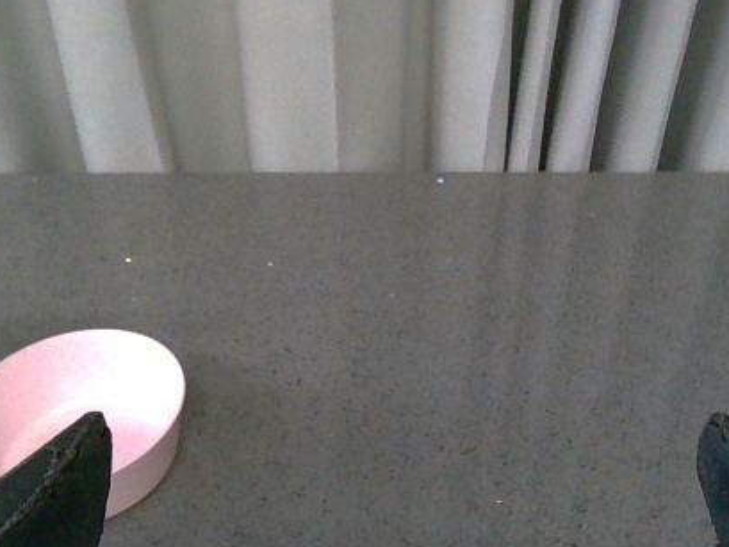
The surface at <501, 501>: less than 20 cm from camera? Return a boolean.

false

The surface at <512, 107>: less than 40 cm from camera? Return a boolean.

false

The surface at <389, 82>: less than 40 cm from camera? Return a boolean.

false

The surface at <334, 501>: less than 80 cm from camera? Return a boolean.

true

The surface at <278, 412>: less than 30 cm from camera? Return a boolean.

false

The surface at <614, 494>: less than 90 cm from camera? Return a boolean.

true

